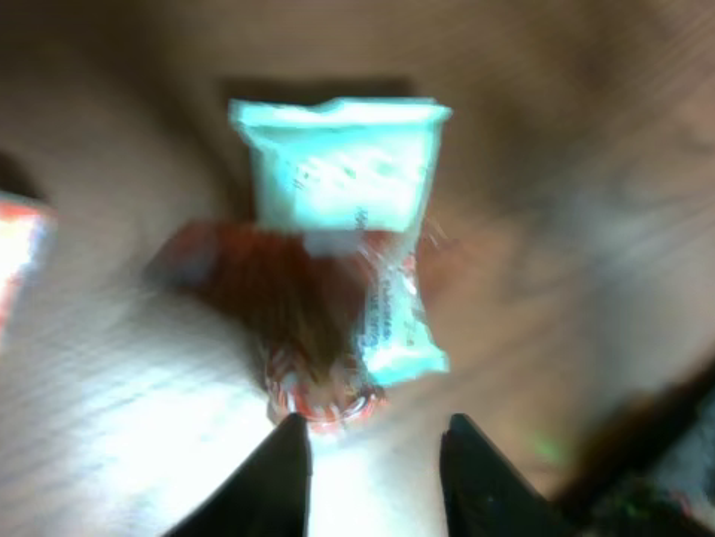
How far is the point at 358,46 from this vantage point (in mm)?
210

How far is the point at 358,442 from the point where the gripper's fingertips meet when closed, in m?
0.166

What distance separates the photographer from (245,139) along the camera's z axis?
19.7 cm

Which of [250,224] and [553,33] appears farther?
[553,33]

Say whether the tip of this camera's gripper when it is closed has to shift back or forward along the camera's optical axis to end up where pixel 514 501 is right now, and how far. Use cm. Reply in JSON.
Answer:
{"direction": "back", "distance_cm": 3.5}

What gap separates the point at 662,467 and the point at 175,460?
1.070ft

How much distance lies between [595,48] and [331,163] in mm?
187

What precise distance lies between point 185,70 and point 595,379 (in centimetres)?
31.1

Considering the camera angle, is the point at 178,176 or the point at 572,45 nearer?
the point at 178,176

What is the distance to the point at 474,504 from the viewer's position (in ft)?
0.217

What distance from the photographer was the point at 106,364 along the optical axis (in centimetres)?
19.1

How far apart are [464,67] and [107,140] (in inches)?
6.40

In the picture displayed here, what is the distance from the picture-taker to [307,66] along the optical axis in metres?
0.203

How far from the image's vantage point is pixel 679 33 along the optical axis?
11.79 inches

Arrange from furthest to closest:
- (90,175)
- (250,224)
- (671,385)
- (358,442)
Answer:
(671,385) > (358,442) > (250,224) > (90,175)

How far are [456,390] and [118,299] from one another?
181 millimetres

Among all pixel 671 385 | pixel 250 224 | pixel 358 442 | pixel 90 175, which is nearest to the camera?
pixel 90 175

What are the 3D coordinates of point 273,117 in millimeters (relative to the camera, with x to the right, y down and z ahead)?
(-32, -58, 186)

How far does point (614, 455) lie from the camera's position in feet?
1.168

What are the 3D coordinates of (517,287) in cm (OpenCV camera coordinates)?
(9.3, 1.1, 27.9)

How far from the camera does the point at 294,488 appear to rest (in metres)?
0.082

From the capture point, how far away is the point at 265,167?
190mm

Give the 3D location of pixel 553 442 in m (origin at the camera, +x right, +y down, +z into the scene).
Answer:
(0.132, 0.117, 0.321)

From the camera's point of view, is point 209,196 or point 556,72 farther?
point 556,72

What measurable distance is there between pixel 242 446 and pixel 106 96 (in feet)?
0.511

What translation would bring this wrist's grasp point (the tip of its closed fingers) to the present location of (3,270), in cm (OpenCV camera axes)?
(-11.3, -3.3, 5.9)

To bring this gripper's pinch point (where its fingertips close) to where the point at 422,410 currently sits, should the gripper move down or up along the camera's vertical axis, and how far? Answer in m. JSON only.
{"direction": "down", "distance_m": 0.045}
